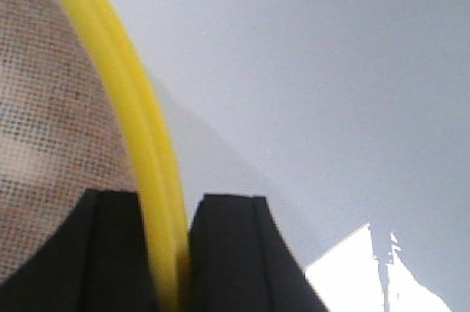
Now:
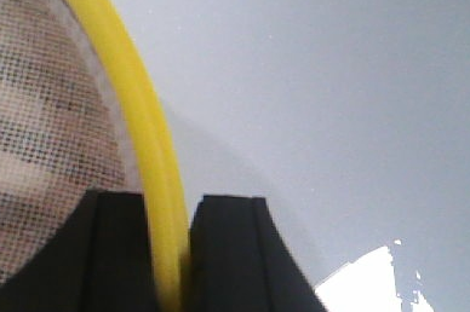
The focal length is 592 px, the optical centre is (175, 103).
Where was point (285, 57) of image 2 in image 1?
[262, 26]
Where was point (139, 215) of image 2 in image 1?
on the gripper
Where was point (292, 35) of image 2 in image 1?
[268, 6]
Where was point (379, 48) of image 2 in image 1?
[346, 18]
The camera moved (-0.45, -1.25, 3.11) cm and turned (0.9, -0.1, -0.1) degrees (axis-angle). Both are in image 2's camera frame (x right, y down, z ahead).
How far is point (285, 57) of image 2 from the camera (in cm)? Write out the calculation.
Same point in image 1: (262, 26)
Lens distortion: small
Without the rotation = (262, 26) rotated by (-0.9, 0.1, 0.1) degrees = (263, 36)
Disparity in x = 263 − 285 = -22 px
Pixels from centre = 263 − 175 = 88 px
Depth = (focal length × move right − pixels from centre × move ahead) / disparity = (592 × (-0.45) − 88 × 3.11) / (-22) = (-266.4 − 273.68) / (-22) = -540.08 / (-22) = 24.5 cm
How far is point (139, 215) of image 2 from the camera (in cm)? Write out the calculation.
Same point in image 1: it moves with the camera, so can't triangulate
Depth by eye ≈ 10.8 cm
